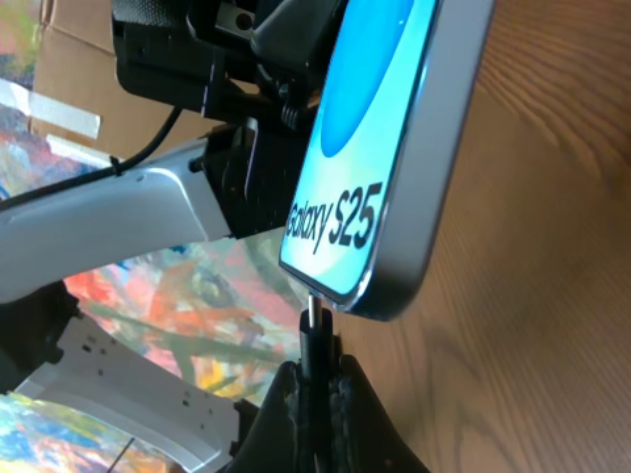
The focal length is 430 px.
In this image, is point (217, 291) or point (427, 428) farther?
point (217, 291)

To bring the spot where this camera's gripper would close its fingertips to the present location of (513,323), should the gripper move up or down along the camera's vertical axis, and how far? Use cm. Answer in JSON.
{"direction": "down", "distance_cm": 3.8}

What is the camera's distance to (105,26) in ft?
2.36

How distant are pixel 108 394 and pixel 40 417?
1246mm

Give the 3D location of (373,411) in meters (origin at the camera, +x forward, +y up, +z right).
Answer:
(0.074, -0.030, 0.010)

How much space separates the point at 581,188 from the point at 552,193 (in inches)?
1.03

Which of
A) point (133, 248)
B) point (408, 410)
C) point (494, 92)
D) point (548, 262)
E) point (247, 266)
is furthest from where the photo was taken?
point (247, 266)

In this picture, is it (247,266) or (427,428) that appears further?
(247,266)

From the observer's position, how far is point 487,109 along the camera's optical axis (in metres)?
0.50

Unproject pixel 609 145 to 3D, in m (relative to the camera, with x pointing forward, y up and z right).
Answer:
(0.333, 0.071, 0.227)

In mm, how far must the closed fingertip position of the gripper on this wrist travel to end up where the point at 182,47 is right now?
186

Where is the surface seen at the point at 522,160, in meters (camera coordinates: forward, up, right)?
(0.414, 0.073, 0.200)

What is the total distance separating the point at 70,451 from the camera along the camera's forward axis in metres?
1.39

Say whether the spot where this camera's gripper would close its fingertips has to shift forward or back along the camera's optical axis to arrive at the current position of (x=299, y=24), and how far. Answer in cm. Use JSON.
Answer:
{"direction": "forward", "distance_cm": 3.6}

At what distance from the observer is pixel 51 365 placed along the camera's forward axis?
1.052 ft

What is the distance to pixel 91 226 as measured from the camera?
26.6 centimetres

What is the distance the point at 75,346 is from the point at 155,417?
3.65 inches

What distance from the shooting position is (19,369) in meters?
0.30

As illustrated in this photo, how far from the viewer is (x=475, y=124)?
0.51 m

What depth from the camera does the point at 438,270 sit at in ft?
1.57

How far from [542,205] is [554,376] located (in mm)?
145

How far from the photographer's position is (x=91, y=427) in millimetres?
1334

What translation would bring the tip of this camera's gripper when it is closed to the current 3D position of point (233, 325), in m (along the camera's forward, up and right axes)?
(1.040, -0.202, -0.217)

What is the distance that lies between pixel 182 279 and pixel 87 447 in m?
0.81

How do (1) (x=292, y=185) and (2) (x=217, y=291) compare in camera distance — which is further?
(2) (x=217, y=291)

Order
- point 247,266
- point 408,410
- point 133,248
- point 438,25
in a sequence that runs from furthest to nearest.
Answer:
point 247,266 > point 408,410 > point 133,248 > point 438,25

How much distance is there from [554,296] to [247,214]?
0.798 ft
